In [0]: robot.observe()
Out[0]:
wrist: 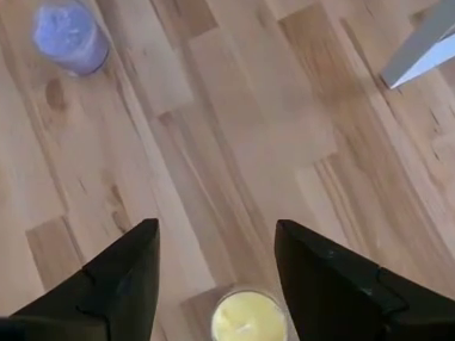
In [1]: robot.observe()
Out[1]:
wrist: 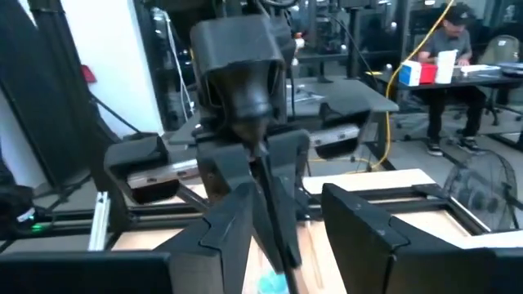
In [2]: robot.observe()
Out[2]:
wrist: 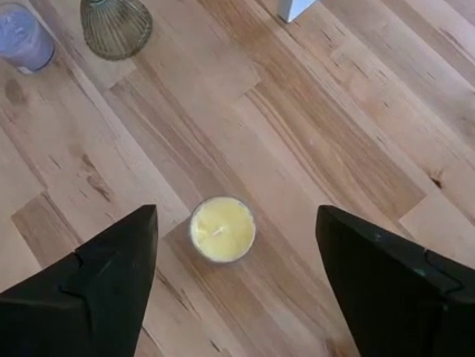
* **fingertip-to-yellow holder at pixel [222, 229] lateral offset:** 0.2 centimeters to the left.
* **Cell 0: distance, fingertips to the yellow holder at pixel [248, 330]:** 17.4 centimeters.
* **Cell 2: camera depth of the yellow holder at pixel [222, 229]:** 27.7 centimeters.
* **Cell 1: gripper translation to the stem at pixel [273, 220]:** 0.6 centimeters to the left; 3.7 centimeters down; 3.2 centimeters forward.
